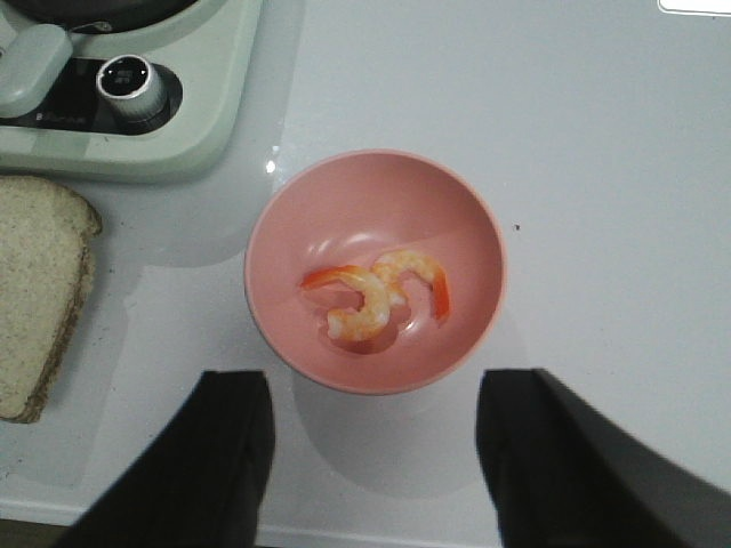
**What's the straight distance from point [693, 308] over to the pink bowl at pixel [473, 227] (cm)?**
14cm

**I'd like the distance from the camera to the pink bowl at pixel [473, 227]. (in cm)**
32cm

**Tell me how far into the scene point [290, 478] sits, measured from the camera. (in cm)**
31cm

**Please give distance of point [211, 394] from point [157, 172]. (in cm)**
26cm

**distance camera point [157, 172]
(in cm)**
33cm

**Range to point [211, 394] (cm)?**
10cm

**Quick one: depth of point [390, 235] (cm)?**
35cm

